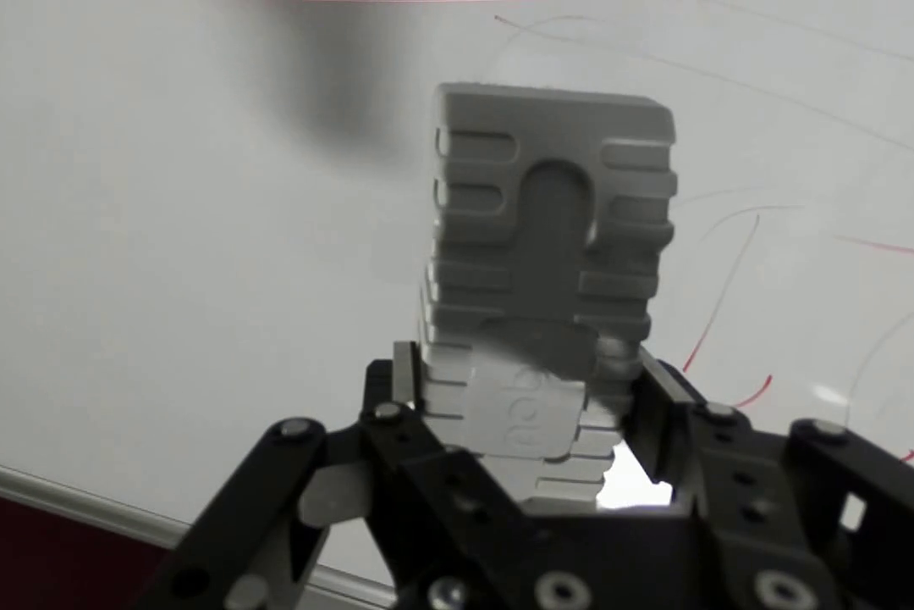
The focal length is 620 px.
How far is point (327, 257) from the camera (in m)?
0.406
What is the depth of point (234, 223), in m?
0.403
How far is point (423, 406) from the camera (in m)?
0.154
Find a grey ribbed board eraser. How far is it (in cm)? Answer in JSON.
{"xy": [557, 179], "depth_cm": 13.6}
